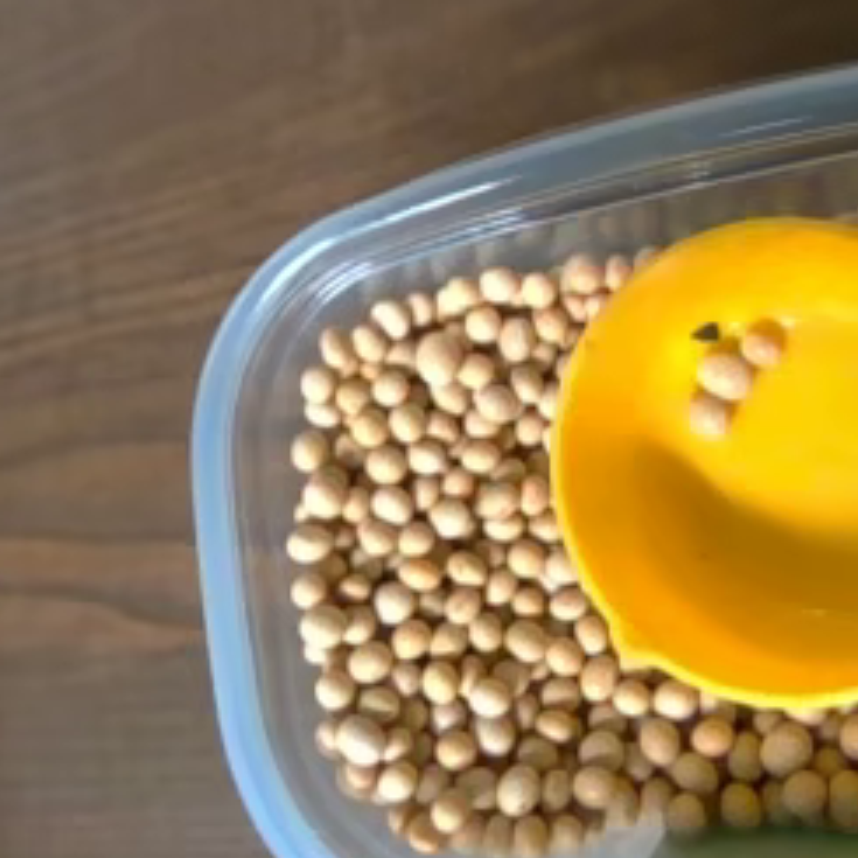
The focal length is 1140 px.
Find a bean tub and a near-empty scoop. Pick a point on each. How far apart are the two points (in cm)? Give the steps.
Bean tub: pixel (253, 407), depth ≈ 19.1 cm
Near-empty scoop: pixel (796, 464), depth ≈ 17.5 cm
Difference across the image ≈ 8.6 cm
Depth difference = 19.1 - 17.5 = 1.6 cm
Straight-line distance = √(difference across the image² + depth difference²) = √(8.6² + 1.6²) = 8.7 cm
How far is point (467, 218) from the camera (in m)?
0.181
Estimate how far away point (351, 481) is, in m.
0.195
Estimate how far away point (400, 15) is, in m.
0.263
